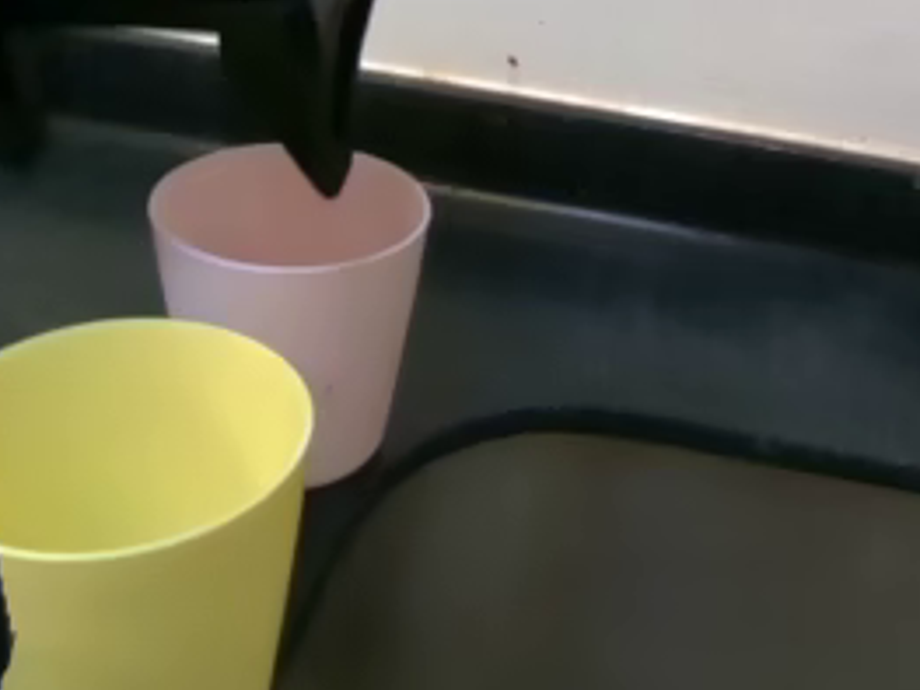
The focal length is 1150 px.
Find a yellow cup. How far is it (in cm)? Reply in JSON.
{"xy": [110, 446], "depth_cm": 26.4}
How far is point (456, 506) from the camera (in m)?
0.362
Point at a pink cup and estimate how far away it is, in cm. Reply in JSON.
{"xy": [320, 271], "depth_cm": 29.4}
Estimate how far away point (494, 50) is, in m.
0.498
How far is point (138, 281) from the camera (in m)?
0.424
